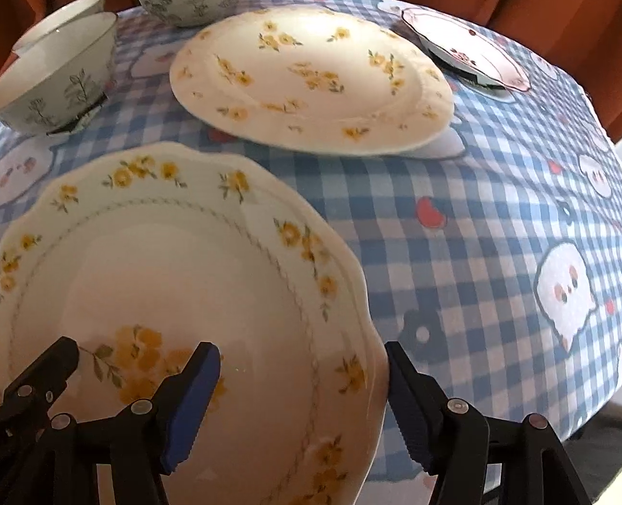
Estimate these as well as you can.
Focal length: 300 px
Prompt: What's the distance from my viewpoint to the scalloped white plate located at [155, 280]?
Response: 5.1 in

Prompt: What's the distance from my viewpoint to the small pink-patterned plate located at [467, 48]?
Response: 11.6 in

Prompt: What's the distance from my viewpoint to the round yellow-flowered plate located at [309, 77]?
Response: 8.2 in

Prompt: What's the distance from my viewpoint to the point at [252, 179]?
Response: 4.9 in

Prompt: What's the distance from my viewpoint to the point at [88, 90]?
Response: 5.6 in

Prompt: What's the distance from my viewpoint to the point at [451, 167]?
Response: 7.8 in

